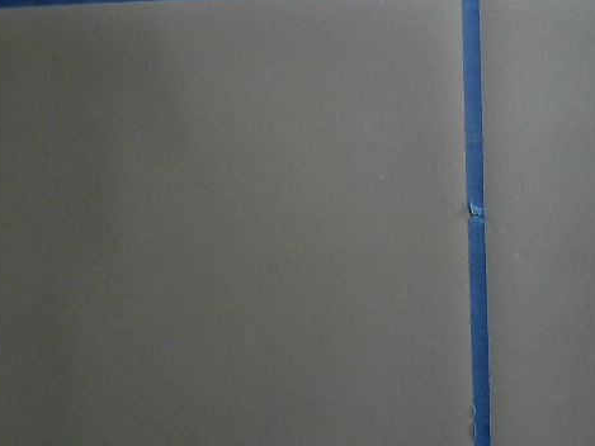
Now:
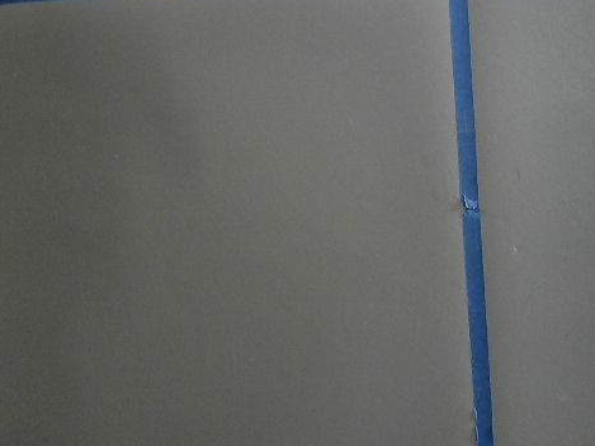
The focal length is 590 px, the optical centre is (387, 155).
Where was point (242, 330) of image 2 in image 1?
[255, 323]
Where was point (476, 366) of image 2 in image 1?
[476, 365]
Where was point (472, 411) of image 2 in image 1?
[471, 408]
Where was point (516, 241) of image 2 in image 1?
[519, 247]
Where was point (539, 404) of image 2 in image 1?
[535, 404]
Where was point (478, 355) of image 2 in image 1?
[479, 355]
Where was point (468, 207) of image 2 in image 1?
[474, 213]
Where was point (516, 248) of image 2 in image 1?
[518, 254]
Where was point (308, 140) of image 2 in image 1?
[324, 144]
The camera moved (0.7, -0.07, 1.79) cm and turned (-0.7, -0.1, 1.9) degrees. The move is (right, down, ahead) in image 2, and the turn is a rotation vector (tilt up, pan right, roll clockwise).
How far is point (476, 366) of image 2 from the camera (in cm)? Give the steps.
In image 1: (476, 365)
Lens distortion: small
Corrected for the turn = (476, 365) rotated by (0.7, 0.1, -1.9) degrees = (483, 354)
Parallax in y = 354 - 366 = -12 px
Pixels from centre = 354 - 155 = 199 px
Depth = (focal length · move down - pixels from centre · move ahead) / parallax = (590 · (-0.07) - 199 · 1.79) / (-12) = (-41.3 - 356.21) / (-12) = -397.51 / (-12) = 33.1 cm
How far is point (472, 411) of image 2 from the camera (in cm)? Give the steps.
In image 1: (471, 408)
Lens distortion: small
Corrected for the turn = (471, 408) rotated by (0.7, 0.1, -1.9) degrees = (480, 397)
Parallax in y = 397 - 411 = -14 px
Pixels from centre = 397 - 155 = 242 px
Depth = (focal length · move down - pixels from centre · move ahead) / parallax = (590 · (-0.07) - 242 · 1.79) / (-14) = (-41.3 - 433.18) / (-14) = -474.48 / (-14) = 33.9 cm
